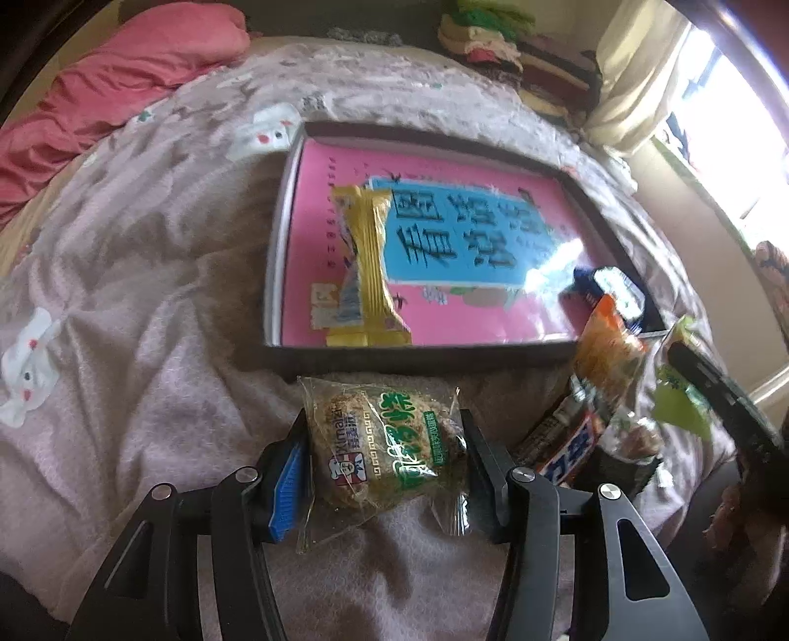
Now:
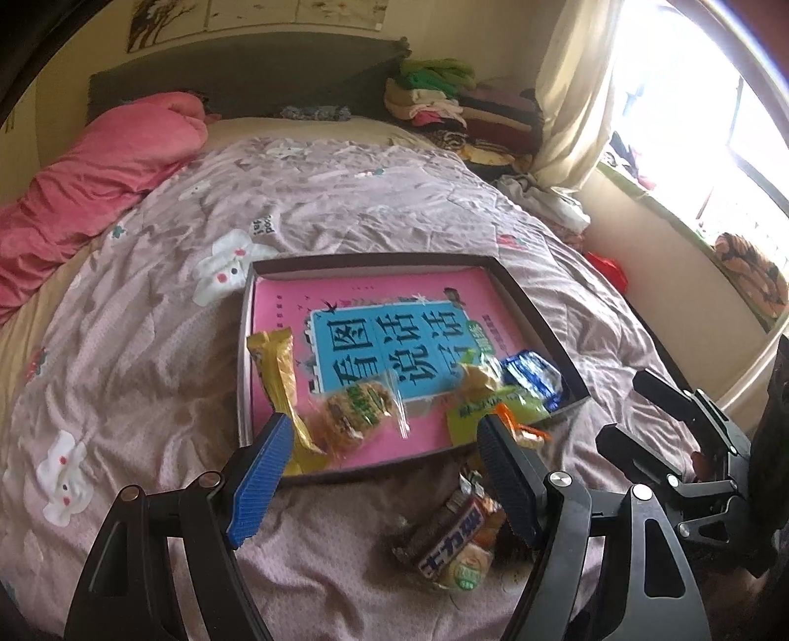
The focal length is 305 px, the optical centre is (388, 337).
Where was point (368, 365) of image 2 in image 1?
[439, 238]
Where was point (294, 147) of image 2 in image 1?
[345, 55]
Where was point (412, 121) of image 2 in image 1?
[467, 56]
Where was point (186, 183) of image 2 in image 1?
[225, 76]
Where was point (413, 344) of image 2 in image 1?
[490, 229]
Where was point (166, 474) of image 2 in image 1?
[149, 345]
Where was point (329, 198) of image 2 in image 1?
[386, 95]
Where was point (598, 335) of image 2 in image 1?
[659, 283]
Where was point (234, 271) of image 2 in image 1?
[279, 136]
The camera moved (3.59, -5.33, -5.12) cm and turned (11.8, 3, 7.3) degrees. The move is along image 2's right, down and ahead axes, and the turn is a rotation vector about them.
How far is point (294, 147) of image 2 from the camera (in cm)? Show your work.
Same point in image 1: (345, 55)
Lens distortion: too large to triangulate
Depth ≈ 70.3 cm
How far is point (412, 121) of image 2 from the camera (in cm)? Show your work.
Same point in image 1: (467, 56)
Lens distortion: too large to triangulate
Depth ≈ 135.5 cm
